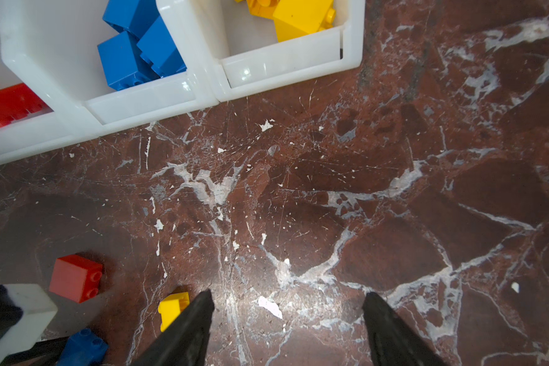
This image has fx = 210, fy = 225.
How far does the small yellow plastic brick located at column 172, row 306 sit to either side of the jaws? (in mm)
left 101 mm
Straight-line distance, gripper fingertips to the blue lego located at column 126, row 70? (in mm)
~218 mm
Tell me which way, left or right, the TCP should go for the red lego brick located at column 77, row 273.
left
How far ahead of the fingertips, along the gripper's axis, is the small yellow plastic brick located at column 172, row 306? (in mm)
~61 mm
